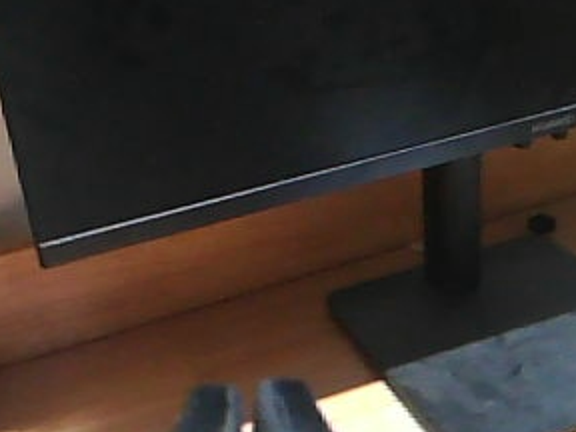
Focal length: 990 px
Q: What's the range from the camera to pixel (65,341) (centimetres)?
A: 65.3 centimetres, roughly.
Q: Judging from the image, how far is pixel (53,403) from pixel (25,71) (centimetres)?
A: ~26.5 centimetres
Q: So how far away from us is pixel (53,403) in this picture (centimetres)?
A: Pixel (53,403) sits about 60.5 centimetres away.
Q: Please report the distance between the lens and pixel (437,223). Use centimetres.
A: Roughly 64.0 centimetres.
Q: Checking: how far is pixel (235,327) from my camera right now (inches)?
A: Looks like 26.0 inches.
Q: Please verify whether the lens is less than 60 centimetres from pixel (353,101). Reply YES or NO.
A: YES
